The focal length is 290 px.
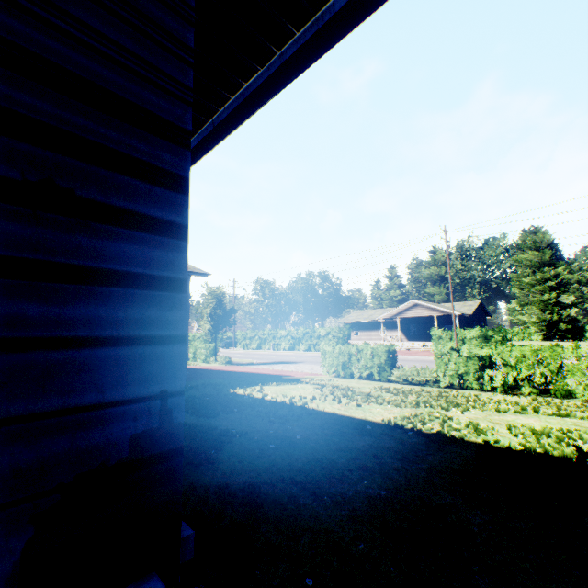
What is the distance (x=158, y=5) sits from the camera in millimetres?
1366

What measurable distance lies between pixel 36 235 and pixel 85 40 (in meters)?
0.80

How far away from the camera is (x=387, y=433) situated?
4.86 m

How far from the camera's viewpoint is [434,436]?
4633mm

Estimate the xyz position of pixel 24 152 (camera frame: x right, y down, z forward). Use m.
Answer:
(-0.88, -0.46, 0.96)

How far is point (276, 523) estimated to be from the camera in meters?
2.60

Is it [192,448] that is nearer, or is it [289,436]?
[192,448]

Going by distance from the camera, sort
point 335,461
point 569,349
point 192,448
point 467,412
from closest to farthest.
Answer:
1. point 335,461
2. point 192,448
3. point 467,412
4. point 569,349

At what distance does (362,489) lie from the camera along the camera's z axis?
3.13 meters

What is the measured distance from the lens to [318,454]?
160 inches

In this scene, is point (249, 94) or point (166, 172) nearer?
point (166, 172)

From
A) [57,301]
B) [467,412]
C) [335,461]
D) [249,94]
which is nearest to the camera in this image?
[57,301]

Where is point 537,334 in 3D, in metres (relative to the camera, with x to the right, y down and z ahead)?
(47.42, 7.98, 57.38)

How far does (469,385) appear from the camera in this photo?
11.9 metres

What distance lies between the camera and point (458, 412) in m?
6.15

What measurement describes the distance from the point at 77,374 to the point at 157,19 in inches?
62.2

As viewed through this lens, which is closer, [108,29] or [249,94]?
[108,29]

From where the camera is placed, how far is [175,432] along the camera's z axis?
121 cm

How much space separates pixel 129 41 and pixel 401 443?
5.12 meters

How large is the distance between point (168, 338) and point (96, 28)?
4.13 feet

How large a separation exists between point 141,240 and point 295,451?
393cm

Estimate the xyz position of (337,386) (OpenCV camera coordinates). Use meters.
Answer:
(1.35, 2.86, 9.12)

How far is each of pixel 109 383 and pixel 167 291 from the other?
1.32 ft
